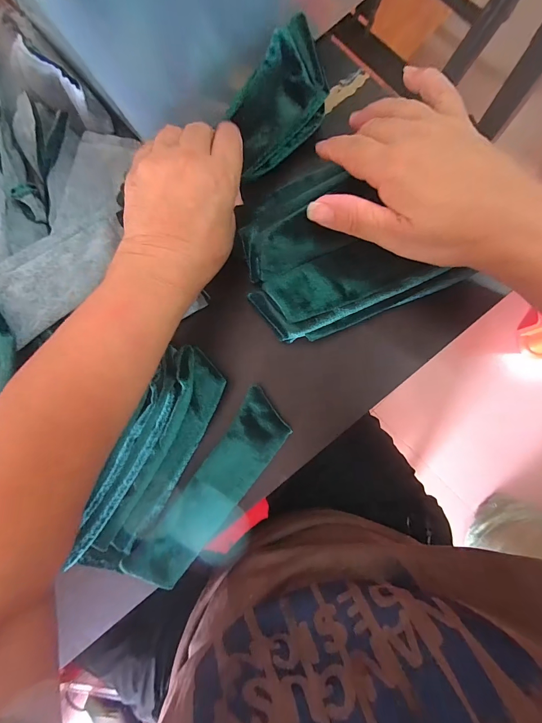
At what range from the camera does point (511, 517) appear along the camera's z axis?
0.820 meters

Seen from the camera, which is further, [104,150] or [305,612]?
[104,150]

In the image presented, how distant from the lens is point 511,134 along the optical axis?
1.123 meters

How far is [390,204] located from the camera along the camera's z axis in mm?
199

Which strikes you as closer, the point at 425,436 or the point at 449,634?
the point at 449,634

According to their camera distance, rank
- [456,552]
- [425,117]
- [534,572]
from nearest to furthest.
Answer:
[425,117] < [534,572] < [456,552]

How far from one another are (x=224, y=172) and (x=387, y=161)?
101mm

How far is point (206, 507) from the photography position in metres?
0.272

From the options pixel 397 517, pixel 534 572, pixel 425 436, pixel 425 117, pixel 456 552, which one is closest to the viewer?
pixel 425 117

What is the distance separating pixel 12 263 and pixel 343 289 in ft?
0.768

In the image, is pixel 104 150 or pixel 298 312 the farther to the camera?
pixel 104 150

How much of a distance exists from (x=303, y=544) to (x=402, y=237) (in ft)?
0.961

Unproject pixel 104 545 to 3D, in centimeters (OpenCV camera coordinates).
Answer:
(-13.3, 14.7, 26.7)

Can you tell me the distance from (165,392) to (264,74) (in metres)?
0.246

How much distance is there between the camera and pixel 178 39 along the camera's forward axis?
232mm

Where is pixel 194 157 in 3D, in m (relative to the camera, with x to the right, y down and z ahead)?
(-0.049, -0.130, 0.209)

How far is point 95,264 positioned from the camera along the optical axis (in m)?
0.250

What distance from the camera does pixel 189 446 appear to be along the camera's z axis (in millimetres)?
270

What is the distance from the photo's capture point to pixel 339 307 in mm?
246

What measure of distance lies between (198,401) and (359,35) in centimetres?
61.7

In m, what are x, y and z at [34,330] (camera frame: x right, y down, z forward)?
(-0.165, -0.022, 0.232)

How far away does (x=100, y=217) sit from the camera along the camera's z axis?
268mm

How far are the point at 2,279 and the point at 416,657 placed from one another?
0.364 m
